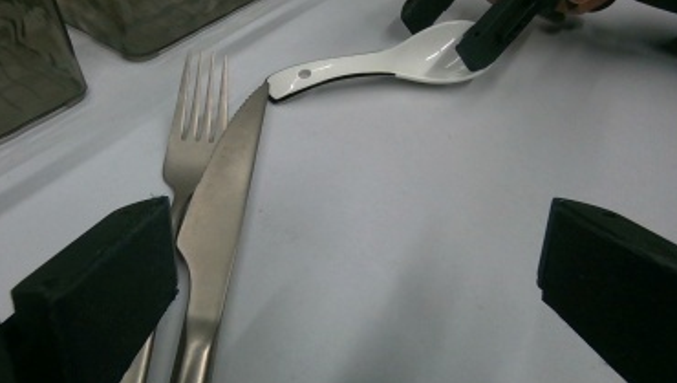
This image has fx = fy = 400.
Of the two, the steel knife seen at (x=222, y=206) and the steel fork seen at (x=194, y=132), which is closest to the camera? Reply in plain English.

Going with the steel knife.

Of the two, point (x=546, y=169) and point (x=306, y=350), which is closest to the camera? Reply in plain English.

Going with point (x=306, y=350).

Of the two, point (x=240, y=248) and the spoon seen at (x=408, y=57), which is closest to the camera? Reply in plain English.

Going with point (x=240, y=248).

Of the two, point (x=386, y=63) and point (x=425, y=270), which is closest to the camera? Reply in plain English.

Going with point (x=425, y=270).

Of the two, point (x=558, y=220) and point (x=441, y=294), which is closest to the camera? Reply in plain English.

Going with point (x=558, y=220).

